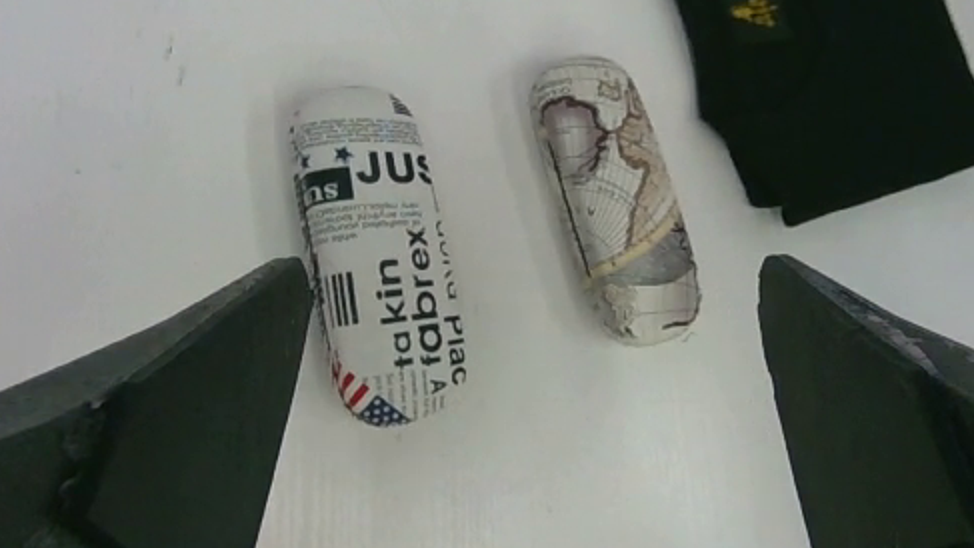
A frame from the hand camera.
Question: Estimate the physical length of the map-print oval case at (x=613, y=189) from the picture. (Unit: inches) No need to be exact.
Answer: around 6 in

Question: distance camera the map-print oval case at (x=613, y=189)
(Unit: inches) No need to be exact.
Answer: The map-print oval case at (x=613, y=189) sits about 16 in away.

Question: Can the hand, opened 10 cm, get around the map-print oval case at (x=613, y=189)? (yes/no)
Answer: Yes.

